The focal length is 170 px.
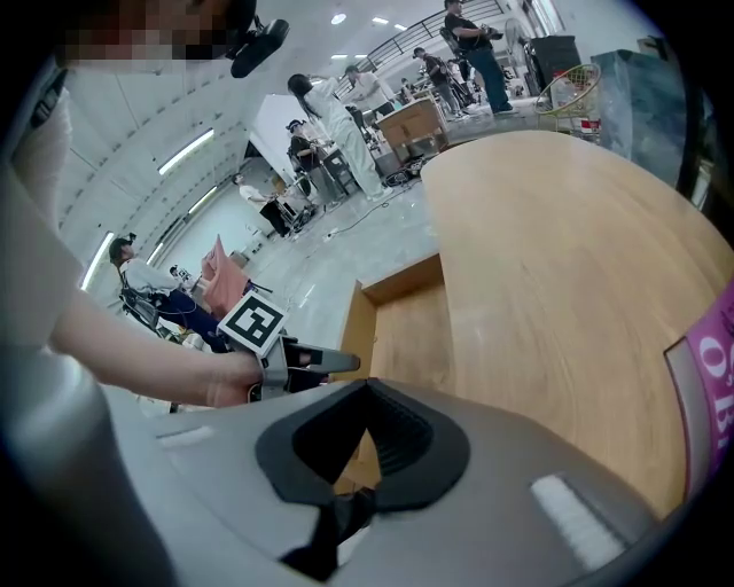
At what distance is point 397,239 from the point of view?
116.1cm

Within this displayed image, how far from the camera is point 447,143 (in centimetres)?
158.2

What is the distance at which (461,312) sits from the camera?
0.499ft

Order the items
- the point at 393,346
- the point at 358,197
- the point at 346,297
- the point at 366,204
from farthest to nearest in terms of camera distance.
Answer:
the point at 358,197 → the point at 366,204 → the point at 346,297 → the point at 393,346

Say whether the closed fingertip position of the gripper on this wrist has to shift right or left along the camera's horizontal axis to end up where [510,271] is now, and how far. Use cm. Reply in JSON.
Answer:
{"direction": "right", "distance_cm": 15.4}

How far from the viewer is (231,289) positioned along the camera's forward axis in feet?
4.837

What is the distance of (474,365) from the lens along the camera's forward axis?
4.71 inches

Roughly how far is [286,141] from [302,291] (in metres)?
4.434

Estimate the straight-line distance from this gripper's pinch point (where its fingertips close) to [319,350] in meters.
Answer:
0.123

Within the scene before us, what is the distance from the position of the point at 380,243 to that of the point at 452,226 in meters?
1.046

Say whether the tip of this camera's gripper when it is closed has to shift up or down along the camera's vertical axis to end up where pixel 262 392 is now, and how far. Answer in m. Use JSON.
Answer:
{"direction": "down", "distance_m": 0.065}

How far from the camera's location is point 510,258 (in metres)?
0.152

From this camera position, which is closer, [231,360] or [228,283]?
[231,360]

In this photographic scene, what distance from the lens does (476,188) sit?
26.0 centimetres

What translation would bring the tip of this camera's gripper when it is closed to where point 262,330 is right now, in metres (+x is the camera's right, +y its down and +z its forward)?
(-0.116, -0.008, 0.078)

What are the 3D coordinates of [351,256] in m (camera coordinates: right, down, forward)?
(-0.118, -0.288, 1.362)

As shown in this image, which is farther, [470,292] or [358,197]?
[358,197]

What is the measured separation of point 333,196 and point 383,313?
2.998m

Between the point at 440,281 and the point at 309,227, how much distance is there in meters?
3.086

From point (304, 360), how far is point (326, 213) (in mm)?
3103

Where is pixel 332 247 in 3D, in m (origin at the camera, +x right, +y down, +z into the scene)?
(-0.349, -0.461, 1.714)

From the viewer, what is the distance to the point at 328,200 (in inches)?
108.58

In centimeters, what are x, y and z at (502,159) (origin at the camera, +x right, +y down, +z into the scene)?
(31.5, -30.6, 27.9)

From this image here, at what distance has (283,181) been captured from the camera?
4.122 meters

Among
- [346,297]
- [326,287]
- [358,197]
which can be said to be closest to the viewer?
[346,297]

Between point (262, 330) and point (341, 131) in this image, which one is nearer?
point (262, 330)

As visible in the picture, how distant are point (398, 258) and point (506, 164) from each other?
0.771 metres
